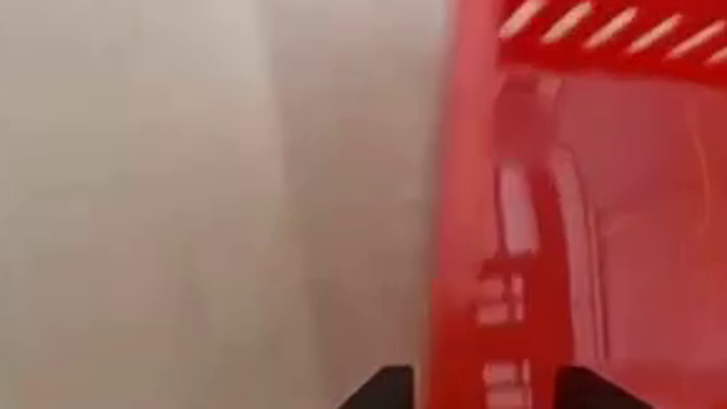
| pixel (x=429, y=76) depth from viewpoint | 137 mm |
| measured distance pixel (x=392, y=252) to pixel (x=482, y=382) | 28 mm |
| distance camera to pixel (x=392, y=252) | 136 mm |
